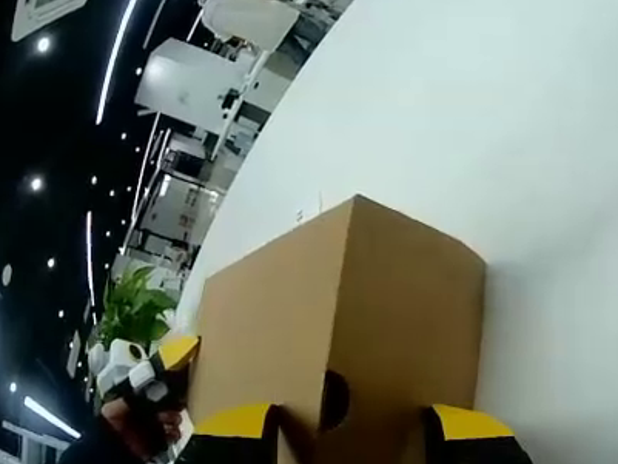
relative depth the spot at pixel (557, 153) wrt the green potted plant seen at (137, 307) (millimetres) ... -603
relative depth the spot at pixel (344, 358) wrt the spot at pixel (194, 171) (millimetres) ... -6244
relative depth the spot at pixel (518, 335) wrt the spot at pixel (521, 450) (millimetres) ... 65
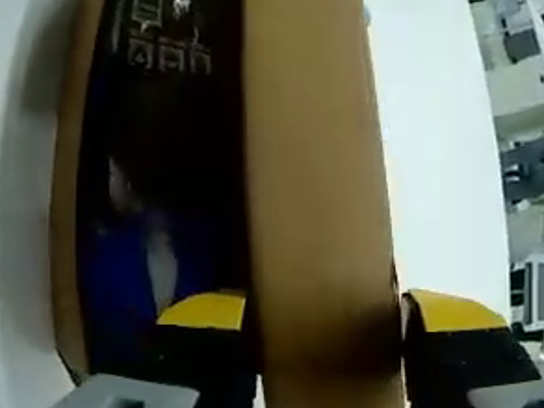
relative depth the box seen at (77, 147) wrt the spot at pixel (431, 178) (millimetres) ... -393
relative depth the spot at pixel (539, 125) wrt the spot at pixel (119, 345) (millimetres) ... 2506
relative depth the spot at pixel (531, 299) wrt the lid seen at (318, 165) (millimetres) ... 1989
